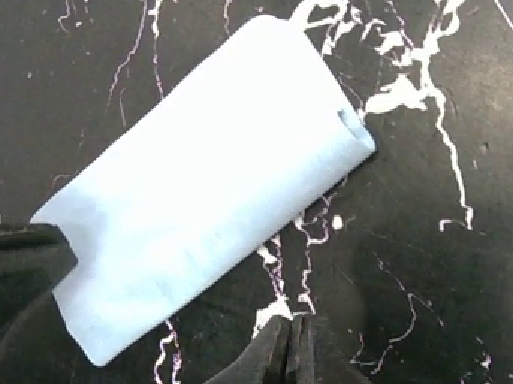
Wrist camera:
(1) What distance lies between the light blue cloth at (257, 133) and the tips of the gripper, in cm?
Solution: About 8.1 cm.
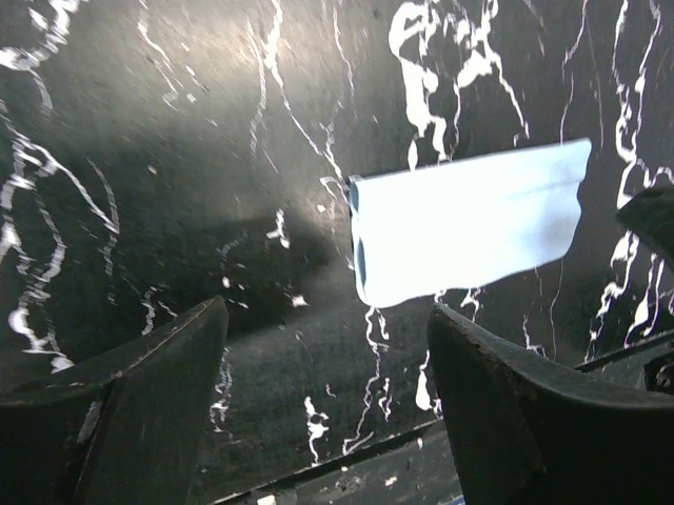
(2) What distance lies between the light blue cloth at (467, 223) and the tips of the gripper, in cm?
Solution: About 9.7 cm.
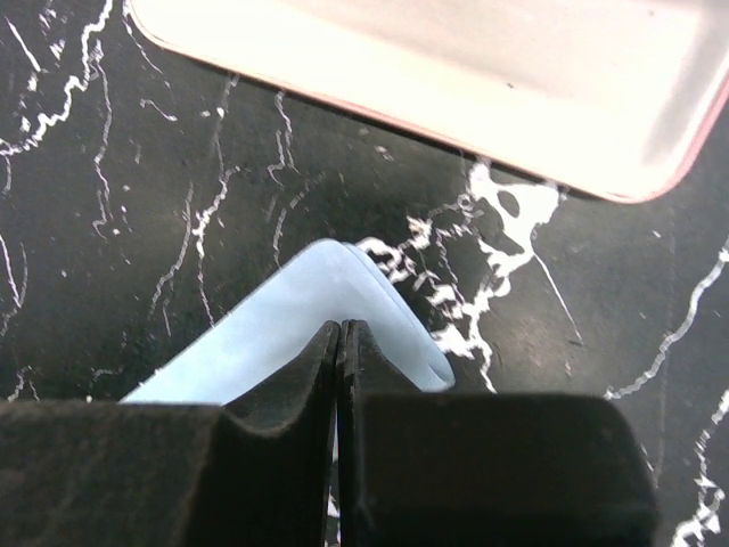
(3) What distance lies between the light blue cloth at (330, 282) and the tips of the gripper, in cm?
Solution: About 1.6 cm.
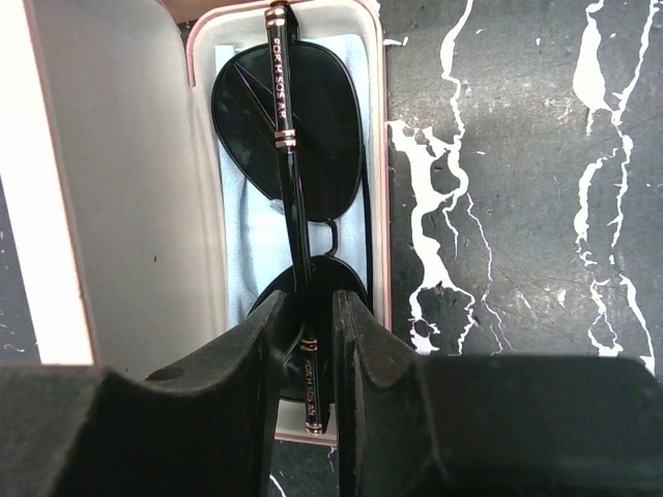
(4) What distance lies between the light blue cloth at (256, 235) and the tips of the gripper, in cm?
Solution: About 3.3 cm.
